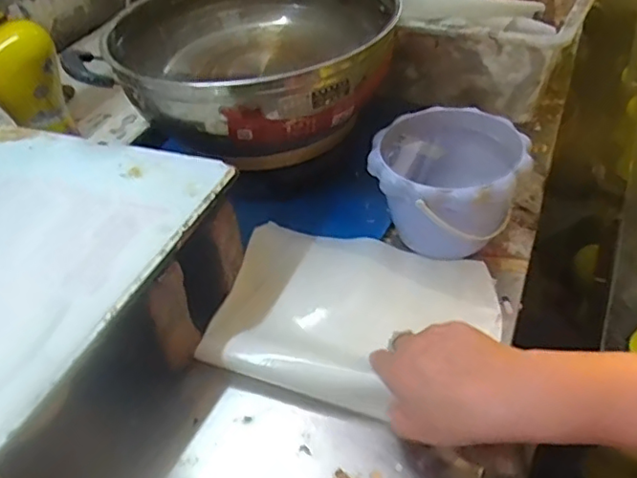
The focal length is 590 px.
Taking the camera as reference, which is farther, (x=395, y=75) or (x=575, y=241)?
(x=575, y=241)

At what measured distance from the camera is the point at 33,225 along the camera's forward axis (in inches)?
21.10

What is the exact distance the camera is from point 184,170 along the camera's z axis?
0.570 m

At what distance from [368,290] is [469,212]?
0.126 metres

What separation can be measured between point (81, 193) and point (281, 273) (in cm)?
22.5

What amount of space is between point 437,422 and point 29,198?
1.398 feet

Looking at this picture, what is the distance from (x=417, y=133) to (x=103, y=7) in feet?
2.906

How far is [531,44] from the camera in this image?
27.95 inches

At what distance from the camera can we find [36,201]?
0.563 metres

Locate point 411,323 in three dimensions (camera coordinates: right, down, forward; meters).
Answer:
(0.091, 0.082, 0.578)

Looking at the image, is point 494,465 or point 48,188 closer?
point 494,465

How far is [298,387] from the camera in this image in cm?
51.8

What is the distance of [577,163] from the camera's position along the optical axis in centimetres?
118.8

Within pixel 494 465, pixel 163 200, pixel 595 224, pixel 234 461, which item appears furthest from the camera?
pixel 595 224

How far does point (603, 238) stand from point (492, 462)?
2.618ft

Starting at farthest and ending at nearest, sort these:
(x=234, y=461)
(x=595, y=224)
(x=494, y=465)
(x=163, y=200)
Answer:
(x=595, y=224) → (x=234, y=461) → (x=163, y=200) → (x=494, y=465)

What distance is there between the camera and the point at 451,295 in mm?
596

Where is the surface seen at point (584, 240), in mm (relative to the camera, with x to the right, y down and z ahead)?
(505, 3, 1128)

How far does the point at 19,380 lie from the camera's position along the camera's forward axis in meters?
0.411

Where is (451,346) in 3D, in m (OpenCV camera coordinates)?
(0.098, 0.079, 0.438)

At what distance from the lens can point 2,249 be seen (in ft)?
1.703

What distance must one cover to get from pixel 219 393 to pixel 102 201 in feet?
0.694

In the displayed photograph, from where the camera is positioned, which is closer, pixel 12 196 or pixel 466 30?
pixel 12 196
